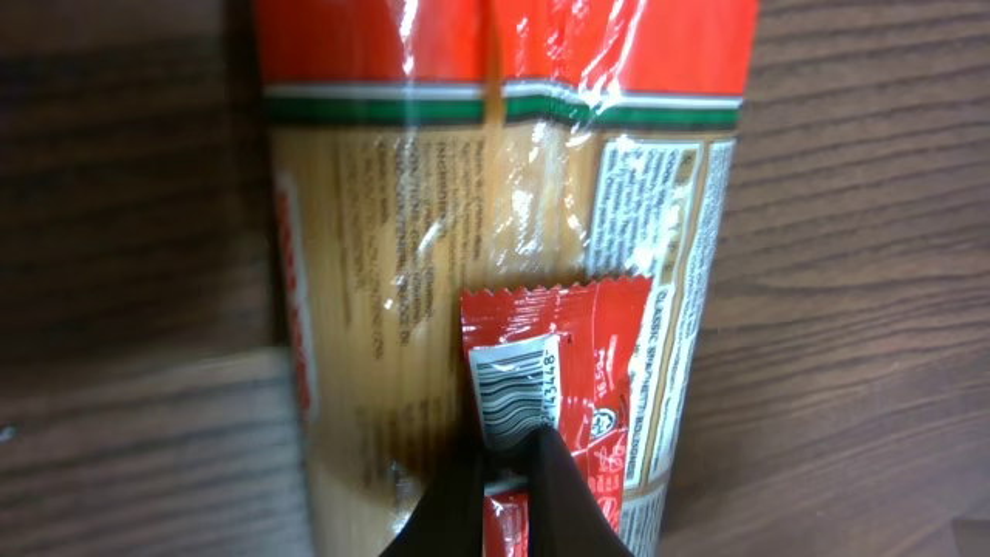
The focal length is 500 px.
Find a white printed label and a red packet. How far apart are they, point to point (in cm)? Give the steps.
White printed label: at (514, 365), depth: about 8.0 cm
Red packet: at (548, 338), depth: about 8.1 cm
Offset in the image plane: about 0.7 cm
Depth offset = 8.1 - 8.0 = 0.1 cm
Total distance = sqrt(offset in the image plane^2 + depth offset^2) = sqrt(0.7^2 + 0.1^2) = 0.7 cm
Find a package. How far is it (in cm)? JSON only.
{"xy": [503, 130], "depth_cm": 7.1}
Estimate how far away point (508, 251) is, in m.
0.077
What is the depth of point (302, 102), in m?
0.068
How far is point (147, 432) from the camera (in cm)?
9.6
